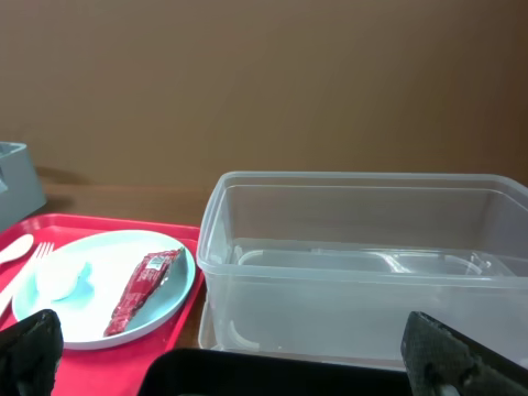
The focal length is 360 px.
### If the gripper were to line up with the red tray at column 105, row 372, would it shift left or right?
left

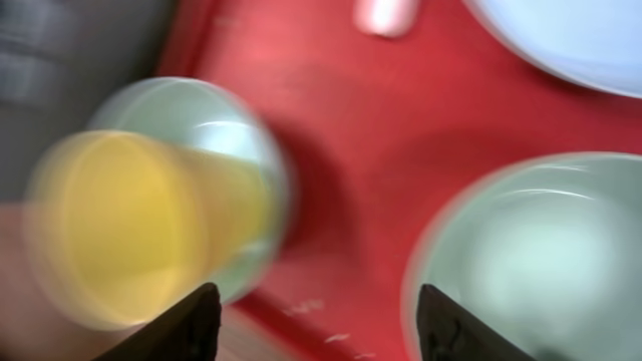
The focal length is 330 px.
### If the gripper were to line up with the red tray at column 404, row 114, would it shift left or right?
right

